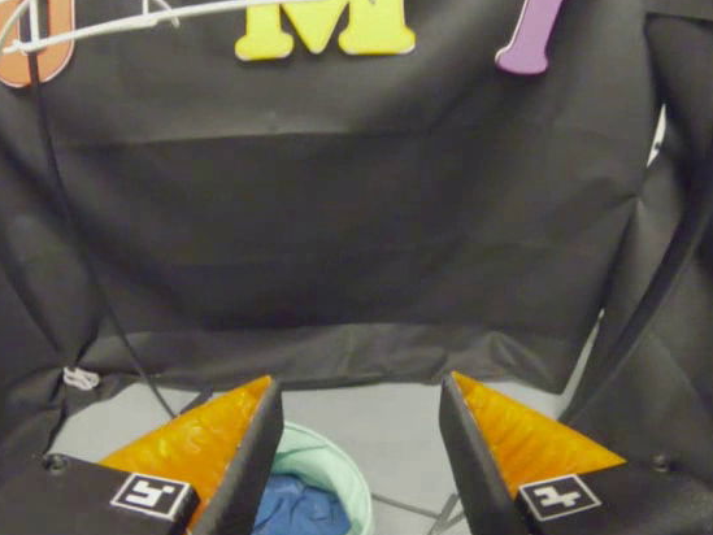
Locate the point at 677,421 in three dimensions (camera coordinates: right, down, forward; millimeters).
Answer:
(704, 420, 663)

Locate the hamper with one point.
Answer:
(343, 474)

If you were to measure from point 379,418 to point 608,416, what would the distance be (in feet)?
2.197

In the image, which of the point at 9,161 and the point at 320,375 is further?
the point at 320,375

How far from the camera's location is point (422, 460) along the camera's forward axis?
3.437 ft

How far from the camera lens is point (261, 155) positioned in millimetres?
805

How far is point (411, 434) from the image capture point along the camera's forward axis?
3.749 feet

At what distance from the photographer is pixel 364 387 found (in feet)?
4.358

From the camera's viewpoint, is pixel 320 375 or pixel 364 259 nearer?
pixel 364 259

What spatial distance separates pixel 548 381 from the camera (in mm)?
1246

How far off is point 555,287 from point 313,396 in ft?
2.752

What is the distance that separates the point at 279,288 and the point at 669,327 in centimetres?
96.6

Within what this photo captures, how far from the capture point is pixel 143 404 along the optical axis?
3.837ft

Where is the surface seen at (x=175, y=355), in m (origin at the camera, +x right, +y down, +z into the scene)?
(-0.528, 0.305, 1.126)

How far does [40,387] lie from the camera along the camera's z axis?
977 millimetres

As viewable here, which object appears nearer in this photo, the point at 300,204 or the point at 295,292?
the point at 300,204

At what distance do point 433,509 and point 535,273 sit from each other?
783 mm

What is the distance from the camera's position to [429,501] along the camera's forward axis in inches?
35.92
